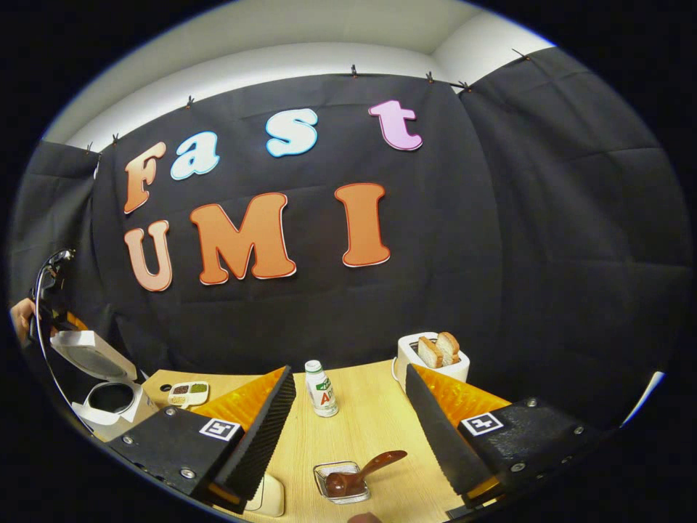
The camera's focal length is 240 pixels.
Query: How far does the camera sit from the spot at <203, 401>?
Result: Around 48.6 centimeters.
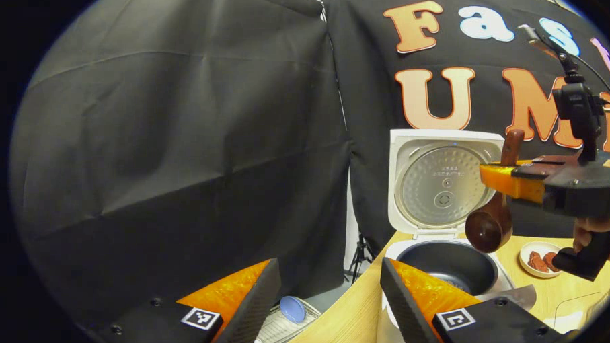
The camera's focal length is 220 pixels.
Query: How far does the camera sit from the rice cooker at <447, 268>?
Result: Around 37.9 centimeters.
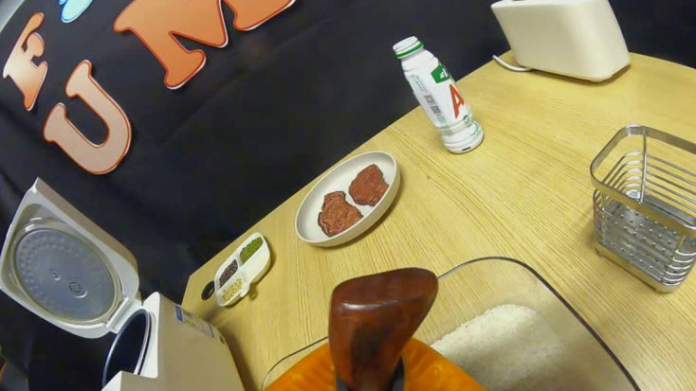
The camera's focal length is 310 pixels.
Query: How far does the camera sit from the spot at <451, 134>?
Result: Around 39.6 centimeters.
